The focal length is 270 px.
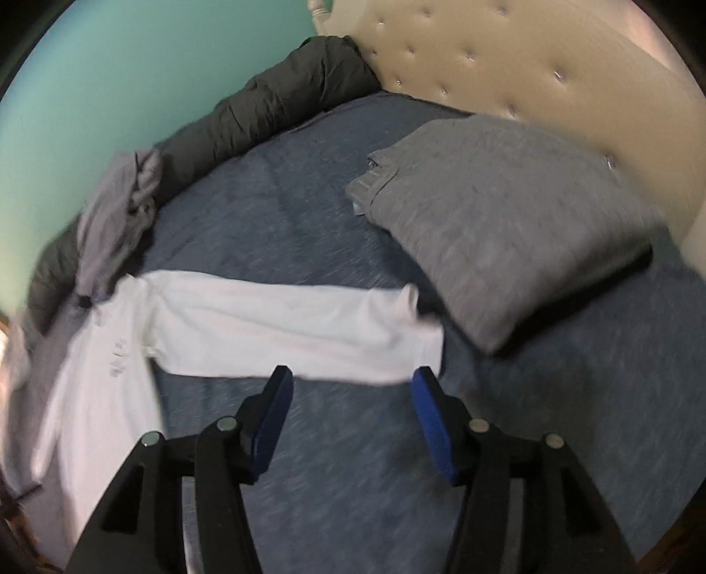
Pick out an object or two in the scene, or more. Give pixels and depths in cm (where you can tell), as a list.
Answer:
- padded headboard (507, 66)
- dark rolled duvet (274, 110): 59.8 cm
- grey pillow (507, 238): 17.4 cm
- bed cover (353, 463): 18.9 cm

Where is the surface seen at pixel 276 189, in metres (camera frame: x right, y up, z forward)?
(-0.149, 0.213, 0.471)

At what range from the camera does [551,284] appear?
0.151 meters

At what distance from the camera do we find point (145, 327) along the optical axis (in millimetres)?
351

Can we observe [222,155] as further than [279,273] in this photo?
Yes

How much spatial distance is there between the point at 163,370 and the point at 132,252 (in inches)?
16.87

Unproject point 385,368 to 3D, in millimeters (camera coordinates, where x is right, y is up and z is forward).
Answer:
(27, -57, 223)

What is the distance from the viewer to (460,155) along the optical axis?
0.790 ft

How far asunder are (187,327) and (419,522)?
0.357 m

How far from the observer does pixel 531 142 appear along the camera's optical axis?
0.196m

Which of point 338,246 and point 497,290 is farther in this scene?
point 338,246

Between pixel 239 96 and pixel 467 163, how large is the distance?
2.486 ft

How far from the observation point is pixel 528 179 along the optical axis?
18.2 centimetres

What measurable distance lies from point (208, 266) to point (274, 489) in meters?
0.345

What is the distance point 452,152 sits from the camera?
0.251 metres

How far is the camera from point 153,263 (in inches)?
18.41

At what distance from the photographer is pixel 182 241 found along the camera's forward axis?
1.548ft
